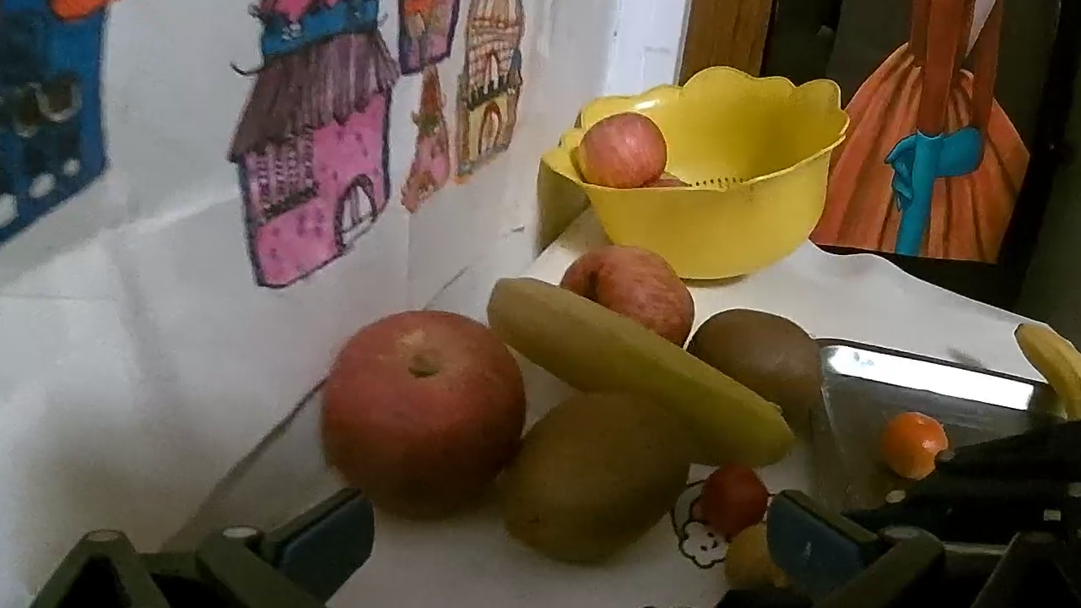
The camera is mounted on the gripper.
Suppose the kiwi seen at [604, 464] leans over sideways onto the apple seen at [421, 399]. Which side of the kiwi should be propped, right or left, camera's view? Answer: Left
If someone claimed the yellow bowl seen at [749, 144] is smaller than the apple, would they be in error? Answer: Yes
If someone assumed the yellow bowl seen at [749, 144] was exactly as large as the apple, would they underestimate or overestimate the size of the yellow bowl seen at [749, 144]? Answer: Underestimate
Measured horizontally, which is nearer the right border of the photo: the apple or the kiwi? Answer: The kiwi
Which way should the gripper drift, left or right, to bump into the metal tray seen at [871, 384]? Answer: Right
